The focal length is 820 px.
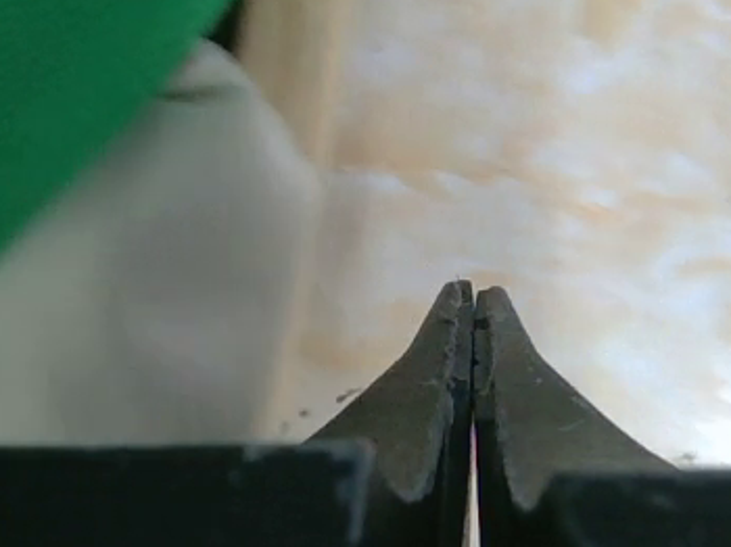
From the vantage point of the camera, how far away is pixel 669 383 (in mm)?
200

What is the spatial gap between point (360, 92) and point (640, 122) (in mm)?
70

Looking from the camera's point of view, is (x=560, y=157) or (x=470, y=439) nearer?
(x=470, y=439)

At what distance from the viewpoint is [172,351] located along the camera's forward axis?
0.20 metres

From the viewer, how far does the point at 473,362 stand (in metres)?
0.11

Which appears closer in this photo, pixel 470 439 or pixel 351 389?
pixel 470 439

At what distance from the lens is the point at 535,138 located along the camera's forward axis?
0.648 feet

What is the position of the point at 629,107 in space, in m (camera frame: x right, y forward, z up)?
(0.066, 0.197, 0.042)

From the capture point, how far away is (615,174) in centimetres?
19.7

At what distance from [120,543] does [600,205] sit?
0.18 meters

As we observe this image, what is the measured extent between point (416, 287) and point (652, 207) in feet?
0.20

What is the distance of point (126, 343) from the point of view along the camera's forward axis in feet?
0.66

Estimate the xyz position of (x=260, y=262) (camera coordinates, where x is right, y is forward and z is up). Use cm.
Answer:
(-2.4, 19.7, 0.3)

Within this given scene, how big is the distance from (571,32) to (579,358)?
8.1cm

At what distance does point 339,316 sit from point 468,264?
0.111 ft

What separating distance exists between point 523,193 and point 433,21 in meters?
0.05

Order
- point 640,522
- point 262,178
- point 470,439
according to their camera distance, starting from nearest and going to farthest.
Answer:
point 640,522 → point 470,439 → point 262,178

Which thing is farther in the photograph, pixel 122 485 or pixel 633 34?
pixel 633 34

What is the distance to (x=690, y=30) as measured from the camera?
0.640ft

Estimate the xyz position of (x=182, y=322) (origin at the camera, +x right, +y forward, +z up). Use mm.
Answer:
(-42, 201, -11)

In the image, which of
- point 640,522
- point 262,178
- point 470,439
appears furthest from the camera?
point 262,178

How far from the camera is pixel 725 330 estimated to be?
0.20 m

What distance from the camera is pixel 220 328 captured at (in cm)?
19.9
